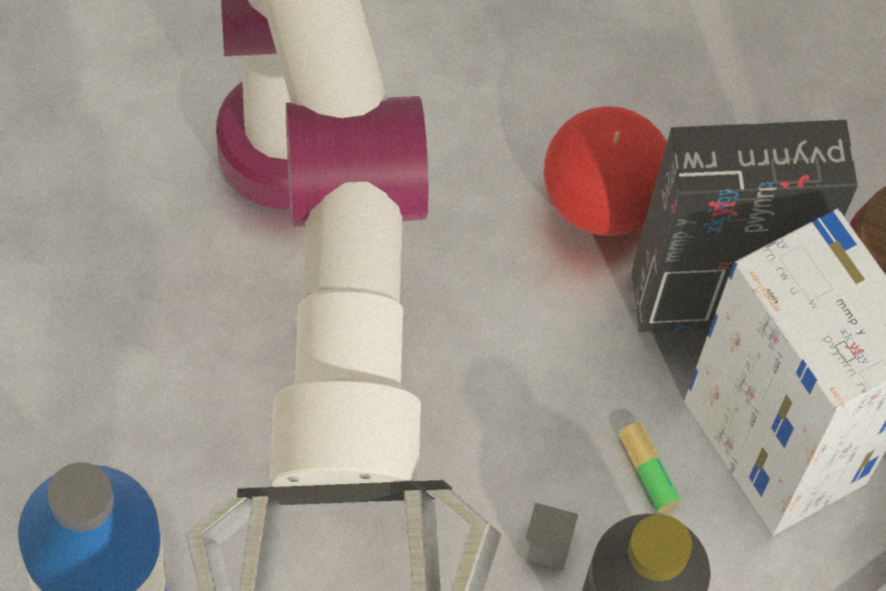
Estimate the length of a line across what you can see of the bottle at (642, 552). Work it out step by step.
Actual size ≈ 5.6 cm
Edge pixels: (593, 552), (705, 552)
Apparent size = 705 − 593 = 112 px
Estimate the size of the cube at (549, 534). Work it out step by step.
Actual size ≈ 3.2 cm
Edge pixels: (542, 564), (556, 508)
Apparent size = √((556 − 542)² + (564 − 508)²) = 58 px
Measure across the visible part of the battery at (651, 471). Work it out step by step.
Actual size ≈ 5.2 cm
Edge pixels: (628, 425), (670, 508)
Apparent size = √((670 − 628)² + (508 − 425)²) = 93 px
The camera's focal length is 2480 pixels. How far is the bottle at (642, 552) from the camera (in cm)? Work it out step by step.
Depth = focal length × actual size ÷ apparent size = 2480 × 5.6 ÷ 112 = 124.0 cm
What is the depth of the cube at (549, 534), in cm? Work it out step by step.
Depth = focal length × actual size ÷ apparent size = 2480 × 3.2 ÷ 58 = 136.8 cm
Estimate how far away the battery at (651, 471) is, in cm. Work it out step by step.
Depth = focal length × actual size ÷ apparent size = 2480 × 5.2 ÷ 93 = 138.7 cm
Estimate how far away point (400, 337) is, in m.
1.151
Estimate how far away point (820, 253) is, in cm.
123.6
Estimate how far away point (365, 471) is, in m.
1.106
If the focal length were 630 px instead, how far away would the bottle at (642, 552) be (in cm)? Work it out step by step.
Depth = focal length × actual size ÷ apparent size = 630 × 5.6 ÷ 112 = 31.5 cm
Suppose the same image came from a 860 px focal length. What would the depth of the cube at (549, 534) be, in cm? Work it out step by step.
Depth = focal length × actual size ÷ apparent size = 860 × 3.2 ÷ 58 = 47.4 cm
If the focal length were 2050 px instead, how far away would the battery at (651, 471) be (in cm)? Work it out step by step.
Depth = focal length × actual size ÷ apparent size = 2050 × 5.2 ÷ 93 = 114.6 cm
